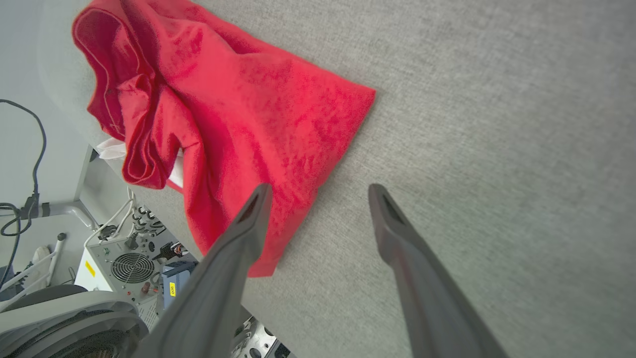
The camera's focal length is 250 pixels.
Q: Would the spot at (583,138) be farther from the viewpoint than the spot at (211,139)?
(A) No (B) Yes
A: (A)
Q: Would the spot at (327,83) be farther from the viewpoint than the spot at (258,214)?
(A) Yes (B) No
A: (A)
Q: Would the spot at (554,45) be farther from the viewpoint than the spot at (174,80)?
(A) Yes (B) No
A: (B)
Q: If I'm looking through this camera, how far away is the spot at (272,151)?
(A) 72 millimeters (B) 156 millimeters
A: (B)
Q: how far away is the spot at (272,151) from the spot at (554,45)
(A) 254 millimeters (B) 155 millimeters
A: (B)
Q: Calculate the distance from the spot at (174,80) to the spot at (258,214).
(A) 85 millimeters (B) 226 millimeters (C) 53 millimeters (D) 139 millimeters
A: (D)
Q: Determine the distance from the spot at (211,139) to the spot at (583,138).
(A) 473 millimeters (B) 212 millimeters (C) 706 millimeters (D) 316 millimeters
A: (B)
